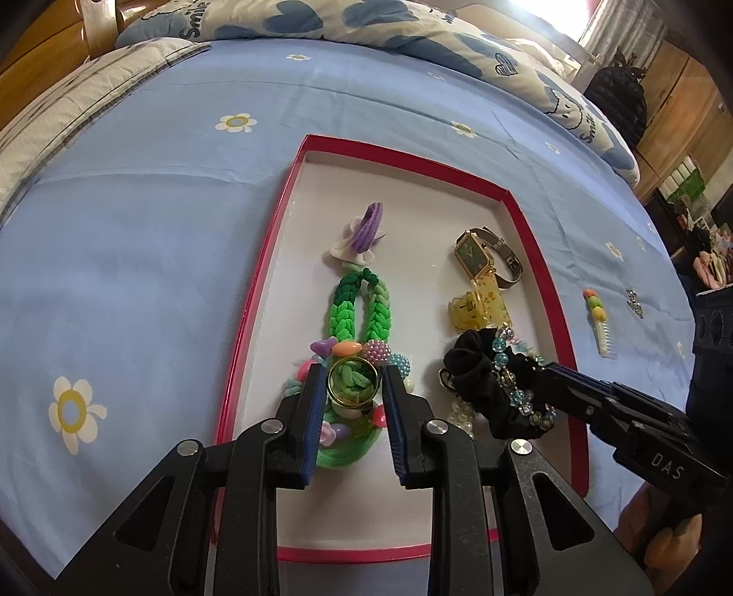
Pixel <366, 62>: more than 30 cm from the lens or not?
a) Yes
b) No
a)
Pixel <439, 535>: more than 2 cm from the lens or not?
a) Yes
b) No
a)
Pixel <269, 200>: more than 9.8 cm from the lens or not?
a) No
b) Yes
b)
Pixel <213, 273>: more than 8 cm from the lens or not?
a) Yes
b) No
a)
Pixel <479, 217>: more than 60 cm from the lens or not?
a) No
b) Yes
a)
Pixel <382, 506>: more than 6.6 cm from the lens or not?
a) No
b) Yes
b)
